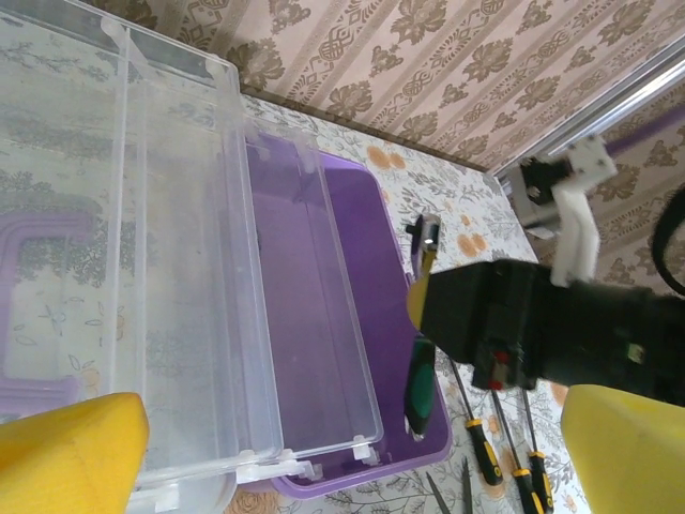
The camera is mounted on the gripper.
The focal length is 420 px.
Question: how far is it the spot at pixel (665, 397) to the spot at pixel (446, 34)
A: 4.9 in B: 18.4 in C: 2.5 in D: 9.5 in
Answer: B: 18.4 in

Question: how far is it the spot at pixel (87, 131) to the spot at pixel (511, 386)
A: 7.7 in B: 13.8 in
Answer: B: 13.8 in

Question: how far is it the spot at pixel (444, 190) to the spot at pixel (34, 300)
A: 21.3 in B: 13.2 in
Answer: A: 21.3 in

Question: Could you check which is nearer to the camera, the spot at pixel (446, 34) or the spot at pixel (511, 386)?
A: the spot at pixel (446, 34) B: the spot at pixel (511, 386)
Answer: B: the spot at pixel (511, 386)

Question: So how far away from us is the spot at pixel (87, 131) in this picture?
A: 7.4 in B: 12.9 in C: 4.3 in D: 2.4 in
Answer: B: 12.9 in

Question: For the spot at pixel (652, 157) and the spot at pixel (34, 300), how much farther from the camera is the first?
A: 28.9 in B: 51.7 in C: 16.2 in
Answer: C: 16.2 in

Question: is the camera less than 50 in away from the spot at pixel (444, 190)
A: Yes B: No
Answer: A: Yes

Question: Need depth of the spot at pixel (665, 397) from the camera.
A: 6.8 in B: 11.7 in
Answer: A: 6.8 in

